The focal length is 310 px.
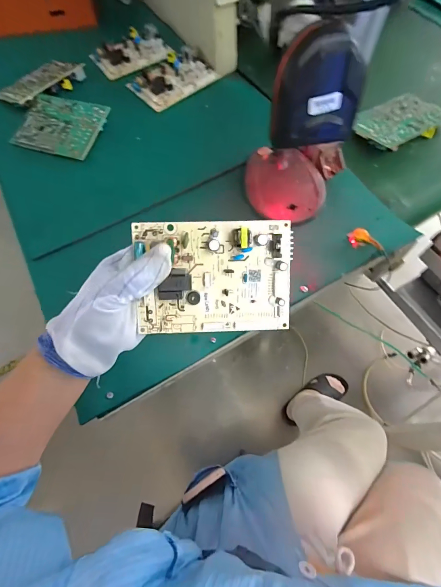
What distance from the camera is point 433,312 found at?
49.4 centimetres

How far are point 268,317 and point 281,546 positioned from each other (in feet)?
0.98

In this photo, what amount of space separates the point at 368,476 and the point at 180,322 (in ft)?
1.61

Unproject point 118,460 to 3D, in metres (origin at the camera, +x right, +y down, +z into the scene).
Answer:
(-0.455, 0.748, 1.391)

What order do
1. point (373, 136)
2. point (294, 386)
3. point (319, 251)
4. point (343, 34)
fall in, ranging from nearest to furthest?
point (343, 34), point (319, 251), point (373, 136), point (294, 386)

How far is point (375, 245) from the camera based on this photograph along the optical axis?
1.240 ft

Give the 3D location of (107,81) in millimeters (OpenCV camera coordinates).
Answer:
(-209, -393, 576)

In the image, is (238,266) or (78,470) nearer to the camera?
(238,266)

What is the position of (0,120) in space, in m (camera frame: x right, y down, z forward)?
(-0.372, -0.293, 0.526)

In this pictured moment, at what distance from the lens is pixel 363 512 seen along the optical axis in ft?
1.68

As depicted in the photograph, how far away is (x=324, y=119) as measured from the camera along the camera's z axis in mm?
268

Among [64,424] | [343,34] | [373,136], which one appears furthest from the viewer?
[64,424]

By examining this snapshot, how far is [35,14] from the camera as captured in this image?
0.64 meters

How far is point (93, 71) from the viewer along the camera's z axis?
1.934ft

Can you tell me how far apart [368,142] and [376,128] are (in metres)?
0.03

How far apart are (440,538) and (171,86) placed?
33.45 inches

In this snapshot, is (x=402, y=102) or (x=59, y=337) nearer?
(x=59, y=337)

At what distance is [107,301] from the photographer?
25.0cm

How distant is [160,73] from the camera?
0.56 metres

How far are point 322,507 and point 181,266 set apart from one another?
0.50 m

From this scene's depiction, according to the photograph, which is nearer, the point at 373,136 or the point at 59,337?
the point at 59,337

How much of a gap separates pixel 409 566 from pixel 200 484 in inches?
12.20

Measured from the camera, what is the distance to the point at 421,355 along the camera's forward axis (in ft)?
2.59
